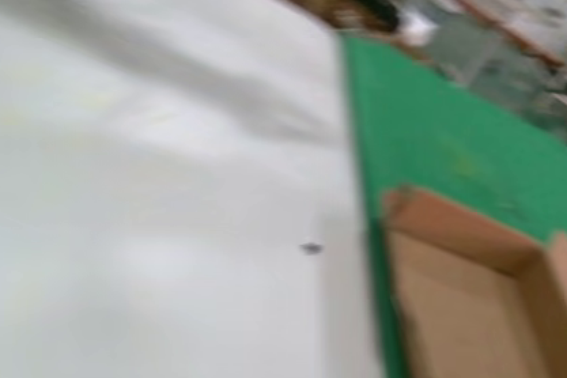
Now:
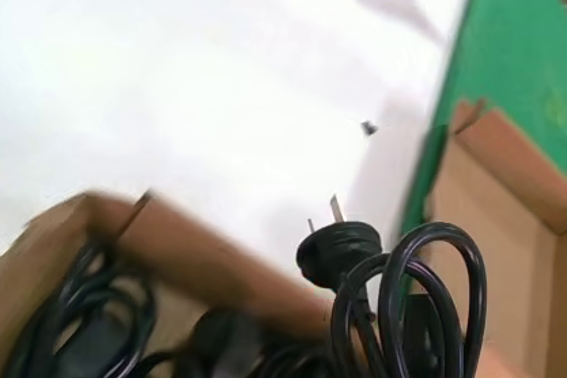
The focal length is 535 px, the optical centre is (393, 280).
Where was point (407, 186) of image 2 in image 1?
[368, 289]
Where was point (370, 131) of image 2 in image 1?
[314, 250]
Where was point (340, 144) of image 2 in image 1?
[293, 275]
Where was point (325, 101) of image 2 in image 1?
[264, 239]
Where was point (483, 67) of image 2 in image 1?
[387, 151]
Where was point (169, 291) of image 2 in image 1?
out of view
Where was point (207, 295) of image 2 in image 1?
out of view
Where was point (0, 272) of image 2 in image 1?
out of view
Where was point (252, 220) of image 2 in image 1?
out of view
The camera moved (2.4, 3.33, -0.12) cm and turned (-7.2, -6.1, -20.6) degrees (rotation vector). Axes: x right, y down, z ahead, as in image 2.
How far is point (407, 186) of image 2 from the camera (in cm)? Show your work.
Match in image 1: (368, 289)
Lens distortion: small
Corrected for the turn = (368, 289) rotated by (7.2, 6.1, 20.6) degrees = (434, 224)
Parallax in y = 224 - 186 = 38 px
Pixels from centre = 224 - 280 = -56 px
Depth = (focal length · move down - pixels from centre · move ahead) / parallax = (535 · 3.33 - (-56) · (-0.12)) / 38 = (1781.55 - 6.72) / 38 = 1774.83 / 38 = 46.7 cm
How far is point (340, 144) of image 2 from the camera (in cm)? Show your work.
Match in image 1: (293, 275)
Lens distortion: small
Corrected for the turn = (293, 275) rotated by (7.2, 6.1, 20.6) degrees = (369, 184)
Parallax in y = 184 - 144 = 40 px
Pixels from centre = 184 - 280 = -96 px
Depth = (focal length · move down - pixels from centre · move ahead) / parallax = (535 · 3.33 - (-96) · (-0.12)) / 40 = (1781.55 - 11.52) / 40 = 1770.03 / 40 = 44.3 cm
